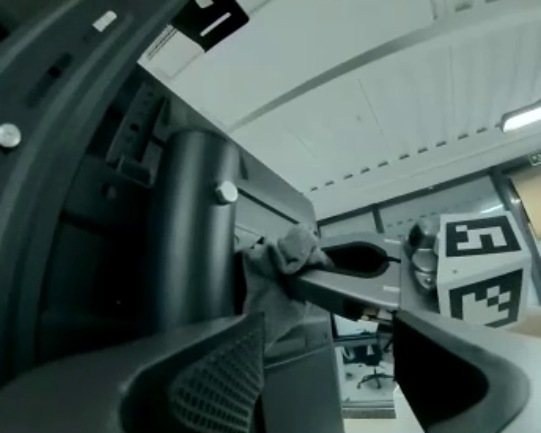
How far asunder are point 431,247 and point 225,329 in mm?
167

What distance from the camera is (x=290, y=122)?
2.02m

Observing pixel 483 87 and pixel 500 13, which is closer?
pixel 500 13

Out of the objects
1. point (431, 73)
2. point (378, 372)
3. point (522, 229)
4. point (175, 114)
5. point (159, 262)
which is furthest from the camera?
point (378, 372)

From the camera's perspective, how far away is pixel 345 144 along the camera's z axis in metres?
2.31

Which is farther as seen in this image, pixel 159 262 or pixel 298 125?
pixel 298 125

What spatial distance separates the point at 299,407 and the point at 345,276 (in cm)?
28.1

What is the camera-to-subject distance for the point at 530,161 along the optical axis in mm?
1601

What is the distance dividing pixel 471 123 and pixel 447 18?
1.39 metres

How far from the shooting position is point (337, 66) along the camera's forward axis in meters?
1.26

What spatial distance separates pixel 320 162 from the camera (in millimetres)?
2637

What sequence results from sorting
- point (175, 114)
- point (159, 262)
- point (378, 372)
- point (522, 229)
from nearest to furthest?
point (159, 262) → point (175, 114) → point (522, 229) → point (378, 372)

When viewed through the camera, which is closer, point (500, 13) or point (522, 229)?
point (500, 13)

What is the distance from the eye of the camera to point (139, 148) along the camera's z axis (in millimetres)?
217

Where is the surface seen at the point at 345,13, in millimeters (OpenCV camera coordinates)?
(307, -973, 869)

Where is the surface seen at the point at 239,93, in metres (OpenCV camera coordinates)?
(-0.211, -0.744, 1.375)

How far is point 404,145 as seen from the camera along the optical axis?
7.450 ft

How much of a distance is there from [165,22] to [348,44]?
1204 millimetres

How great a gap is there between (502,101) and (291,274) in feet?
9.15

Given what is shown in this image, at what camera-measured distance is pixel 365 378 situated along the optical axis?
3166mm

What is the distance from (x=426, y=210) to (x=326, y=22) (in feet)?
8.71

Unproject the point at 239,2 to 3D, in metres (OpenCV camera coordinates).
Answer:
(-0.193, -0.967, 0.875)

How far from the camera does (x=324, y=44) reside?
104.1 cm
